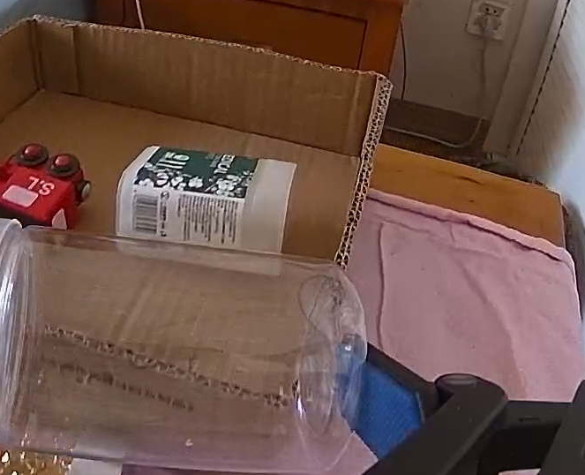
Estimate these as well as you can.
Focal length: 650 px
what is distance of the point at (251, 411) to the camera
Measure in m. 0.116m.
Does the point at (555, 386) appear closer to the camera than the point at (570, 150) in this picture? Yes.
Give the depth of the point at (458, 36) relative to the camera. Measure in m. 1.303m.
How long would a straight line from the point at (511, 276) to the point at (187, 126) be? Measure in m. 0.234m.
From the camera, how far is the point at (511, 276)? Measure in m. 0.388m.
